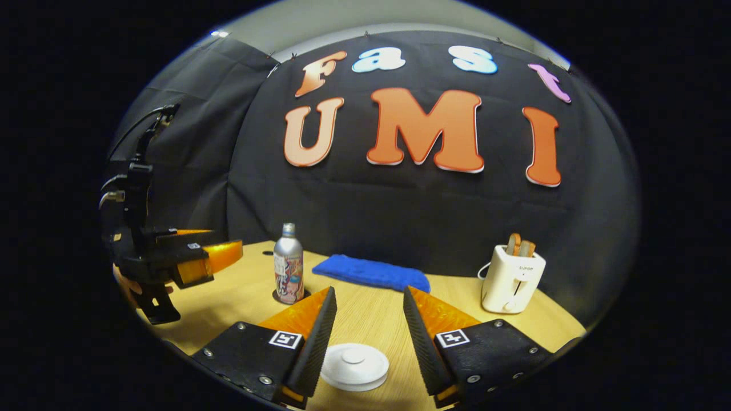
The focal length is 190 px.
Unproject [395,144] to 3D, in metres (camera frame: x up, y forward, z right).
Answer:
(0.233, 0.536, 0.088)

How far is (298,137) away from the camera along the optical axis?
0.670m

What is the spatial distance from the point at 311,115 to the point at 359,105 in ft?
0.723

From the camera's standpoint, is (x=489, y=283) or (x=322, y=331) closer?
(x=322, y=331)

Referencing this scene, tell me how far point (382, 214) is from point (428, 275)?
28.2 centimetres

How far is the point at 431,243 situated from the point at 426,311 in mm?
466

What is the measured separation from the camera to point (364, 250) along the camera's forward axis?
622mm

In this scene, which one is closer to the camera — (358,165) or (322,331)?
(322,331)

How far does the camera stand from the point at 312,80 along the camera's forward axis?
65.1cm

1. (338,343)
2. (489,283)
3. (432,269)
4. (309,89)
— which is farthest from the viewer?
(309,89)

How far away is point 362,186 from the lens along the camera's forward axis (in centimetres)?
59.0

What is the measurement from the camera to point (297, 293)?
1.084ft

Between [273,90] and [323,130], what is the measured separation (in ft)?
1.934

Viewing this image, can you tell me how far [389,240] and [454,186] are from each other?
0.280m

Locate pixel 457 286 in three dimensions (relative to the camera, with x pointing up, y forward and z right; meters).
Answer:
(-0.265, 0.467, 0.277)

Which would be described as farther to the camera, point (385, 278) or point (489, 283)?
point (385, 278)

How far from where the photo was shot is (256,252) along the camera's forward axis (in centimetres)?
61.1

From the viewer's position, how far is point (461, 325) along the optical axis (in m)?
0.078

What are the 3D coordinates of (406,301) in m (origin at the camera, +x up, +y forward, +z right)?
(-0.085, 0.130, 0.032)

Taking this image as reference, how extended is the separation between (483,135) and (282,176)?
766 millimetres

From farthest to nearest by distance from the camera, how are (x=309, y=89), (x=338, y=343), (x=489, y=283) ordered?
(x=309, y=89) → (x=489, y=283) → (x=338, y=343)

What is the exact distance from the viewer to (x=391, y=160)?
54.6 cm

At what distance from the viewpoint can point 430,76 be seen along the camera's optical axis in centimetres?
45.5
